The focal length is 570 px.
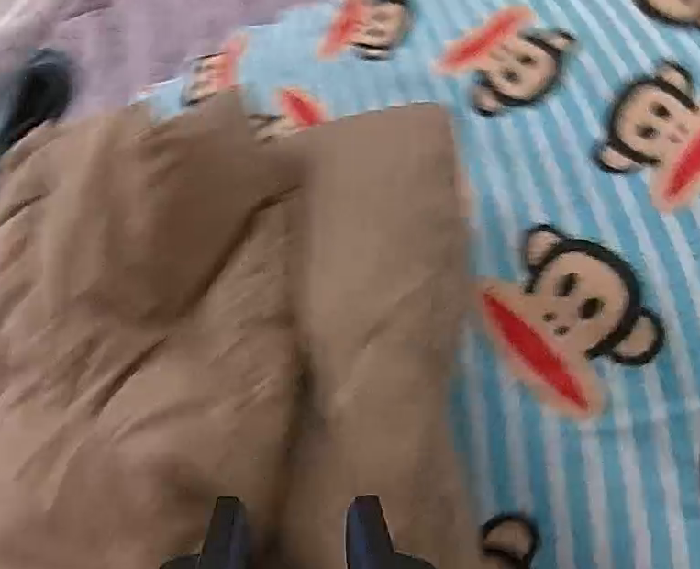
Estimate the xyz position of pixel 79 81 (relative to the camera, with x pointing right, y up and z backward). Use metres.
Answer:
(-0.305, 0.250, -0.580)

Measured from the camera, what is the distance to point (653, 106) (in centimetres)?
23.3

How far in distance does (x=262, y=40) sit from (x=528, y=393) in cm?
33.8

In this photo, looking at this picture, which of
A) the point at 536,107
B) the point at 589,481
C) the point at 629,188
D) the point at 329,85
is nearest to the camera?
the point at 589,481

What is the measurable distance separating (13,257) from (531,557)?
0.241 metres

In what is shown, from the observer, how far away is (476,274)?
0.239 meters

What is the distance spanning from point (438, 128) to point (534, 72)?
0.113m

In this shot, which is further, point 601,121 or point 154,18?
point 154,18

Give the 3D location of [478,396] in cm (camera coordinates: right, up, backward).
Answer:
(5.1, -4.2, -21.5)

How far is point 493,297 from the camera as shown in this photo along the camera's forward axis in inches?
9.10

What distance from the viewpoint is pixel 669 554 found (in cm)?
15.4

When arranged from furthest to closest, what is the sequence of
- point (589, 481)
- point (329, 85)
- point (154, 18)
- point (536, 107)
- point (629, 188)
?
point (154, 18), point (329, 85), point (536, 107), point (629, 188), point (589, 481)

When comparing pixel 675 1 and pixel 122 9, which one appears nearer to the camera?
pixel 675 1

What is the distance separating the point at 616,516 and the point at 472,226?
13.7 cm

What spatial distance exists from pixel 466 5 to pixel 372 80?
8.0cm

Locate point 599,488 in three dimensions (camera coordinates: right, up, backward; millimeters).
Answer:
(90, -68, -177)

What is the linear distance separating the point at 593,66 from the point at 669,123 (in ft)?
0.178

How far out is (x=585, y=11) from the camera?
0.278 m

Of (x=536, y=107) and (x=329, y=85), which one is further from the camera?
(x=329, y=85)

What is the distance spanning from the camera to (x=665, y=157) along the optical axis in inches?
8.65

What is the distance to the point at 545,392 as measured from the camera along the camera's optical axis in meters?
0.203

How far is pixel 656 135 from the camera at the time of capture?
0.226 meters

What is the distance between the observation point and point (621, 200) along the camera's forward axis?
222 mm
